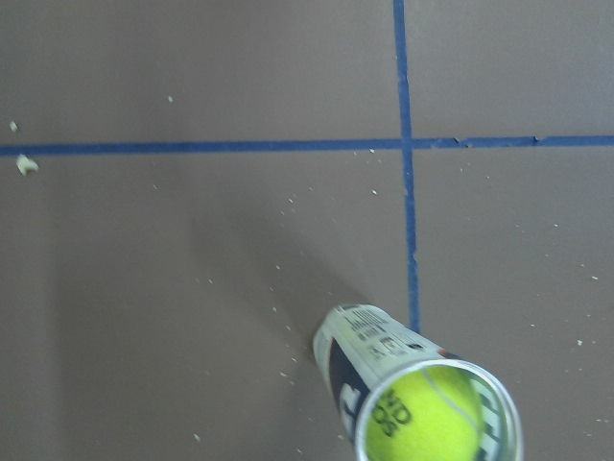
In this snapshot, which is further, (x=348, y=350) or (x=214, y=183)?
(x=214, y=183)

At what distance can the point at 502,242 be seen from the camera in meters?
0.424

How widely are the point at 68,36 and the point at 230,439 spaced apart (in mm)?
388

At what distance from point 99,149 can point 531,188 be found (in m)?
0.403

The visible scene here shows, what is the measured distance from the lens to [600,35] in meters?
0.434

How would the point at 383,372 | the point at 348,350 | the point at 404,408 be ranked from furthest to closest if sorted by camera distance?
the point at 348,350
the point at 404,408
the point at 383,372

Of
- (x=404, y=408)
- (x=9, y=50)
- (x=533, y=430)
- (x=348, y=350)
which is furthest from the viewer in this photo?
(x=533, y=430)

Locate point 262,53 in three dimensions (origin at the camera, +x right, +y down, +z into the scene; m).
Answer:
(-0.041, -0.164, 0.407)

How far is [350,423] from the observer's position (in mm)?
218

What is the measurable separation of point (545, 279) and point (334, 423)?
24.2 cm

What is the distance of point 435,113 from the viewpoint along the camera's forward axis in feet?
1.377

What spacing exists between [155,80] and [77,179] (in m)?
0.112

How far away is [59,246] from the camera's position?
15.44 inches

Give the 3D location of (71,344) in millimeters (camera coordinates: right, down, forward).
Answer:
(-207, 98, 391)

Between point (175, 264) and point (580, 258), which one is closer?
point (175, 264)

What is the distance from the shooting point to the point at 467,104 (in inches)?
16.63

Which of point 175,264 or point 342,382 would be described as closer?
point 342,382

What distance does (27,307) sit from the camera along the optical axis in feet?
1.276

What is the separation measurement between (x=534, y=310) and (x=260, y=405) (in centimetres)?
27.4

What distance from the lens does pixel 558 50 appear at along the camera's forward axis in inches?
16.93

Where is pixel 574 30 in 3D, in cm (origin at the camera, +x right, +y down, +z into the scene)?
(26.0, -19.7, 43.1)

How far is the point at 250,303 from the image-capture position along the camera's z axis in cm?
40.4

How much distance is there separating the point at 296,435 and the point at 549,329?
25.9 centimetres
